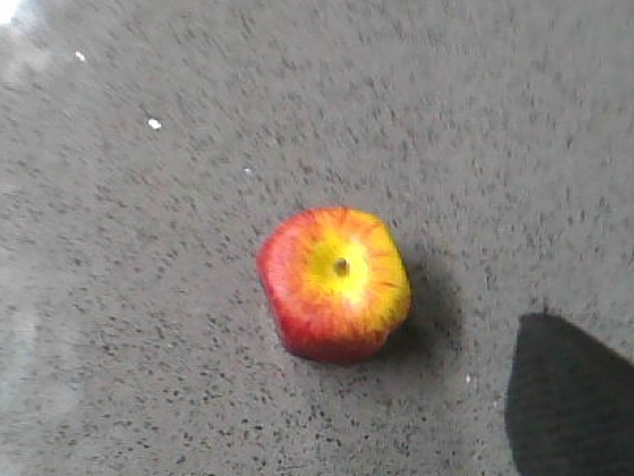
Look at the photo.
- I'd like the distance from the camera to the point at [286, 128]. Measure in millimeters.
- Approximately 430 millimeters.
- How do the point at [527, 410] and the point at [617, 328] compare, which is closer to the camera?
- The point at [527, 410].
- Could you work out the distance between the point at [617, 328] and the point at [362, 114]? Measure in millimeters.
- Approximately 165 millimeters.
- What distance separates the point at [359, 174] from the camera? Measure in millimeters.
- Approximately 421 millimeters.
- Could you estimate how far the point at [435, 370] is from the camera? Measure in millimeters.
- Approximately 386 millimeters.
